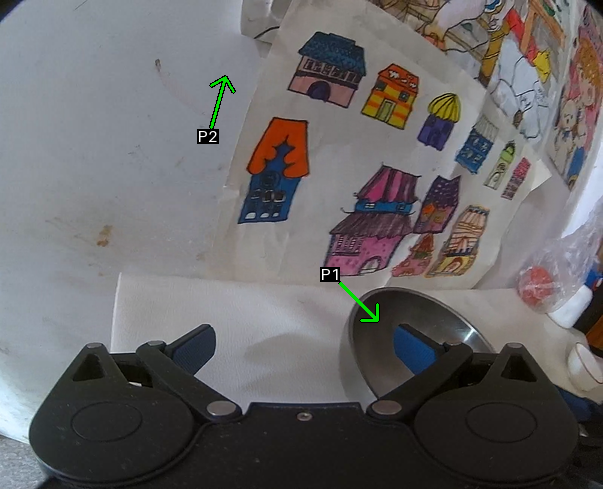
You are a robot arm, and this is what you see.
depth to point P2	138 mm
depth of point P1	182 mm
